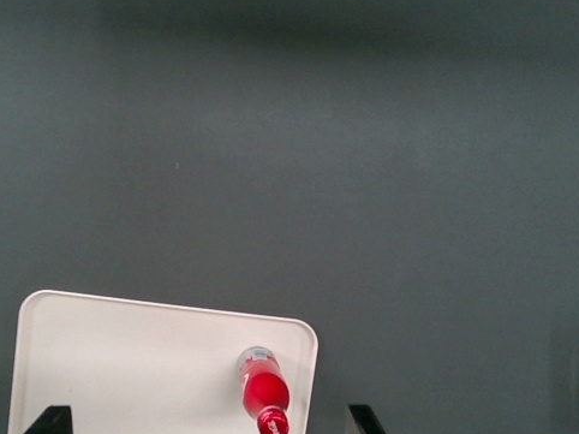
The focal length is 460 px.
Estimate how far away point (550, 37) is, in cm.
59.4
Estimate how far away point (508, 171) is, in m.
0.60
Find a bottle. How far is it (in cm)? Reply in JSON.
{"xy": [264, 388], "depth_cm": 45.1}
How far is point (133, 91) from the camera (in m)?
0.57
